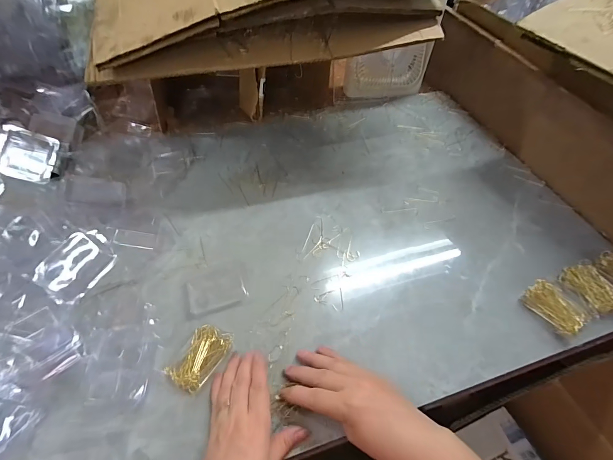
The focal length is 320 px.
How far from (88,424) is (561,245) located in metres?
0.67

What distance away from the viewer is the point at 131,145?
607 millimetres

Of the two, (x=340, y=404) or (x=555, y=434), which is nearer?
(x=340, y=404)

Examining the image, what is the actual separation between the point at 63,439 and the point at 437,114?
0.85m

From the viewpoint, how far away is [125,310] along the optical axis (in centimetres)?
42.0

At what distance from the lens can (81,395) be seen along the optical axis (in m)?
0.35

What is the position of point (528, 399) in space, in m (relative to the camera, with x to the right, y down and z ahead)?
(0.476, 0.362, 0.686)

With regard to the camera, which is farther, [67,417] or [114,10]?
[114,10]

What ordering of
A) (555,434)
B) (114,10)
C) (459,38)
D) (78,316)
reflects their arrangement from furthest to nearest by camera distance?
(459,38) > (555,434) > (114,10) > (78,316)

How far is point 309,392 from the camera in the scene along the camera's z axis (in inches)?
13.07

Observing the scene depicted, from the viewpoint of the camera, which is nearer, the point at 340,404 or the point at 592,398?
the point at 340,404

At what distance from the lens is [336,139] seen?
0.67m

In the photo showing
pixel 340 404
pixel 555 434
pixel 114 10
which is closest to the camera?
pixel 340 404

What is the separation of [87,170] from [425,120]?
0.71 m

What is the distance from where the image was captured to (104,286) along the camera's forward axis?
0.44 m

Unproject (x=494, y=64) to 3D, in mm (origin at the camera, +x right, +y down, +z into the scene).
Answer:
(394, -346, 671)

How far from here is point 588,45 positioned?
0.46 metres

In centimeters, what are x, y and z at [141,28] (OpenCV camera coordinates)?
(-22.1, -27.0, 42.9)

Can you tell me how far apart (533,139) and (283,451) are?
68.2cm

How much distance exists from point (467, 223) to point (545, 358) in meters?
0.22

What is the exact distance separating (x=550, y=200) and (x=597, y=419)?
387 millimetres

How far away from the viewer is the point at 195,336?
39.2 cm

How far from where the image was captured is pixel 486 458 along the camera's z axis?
669mm
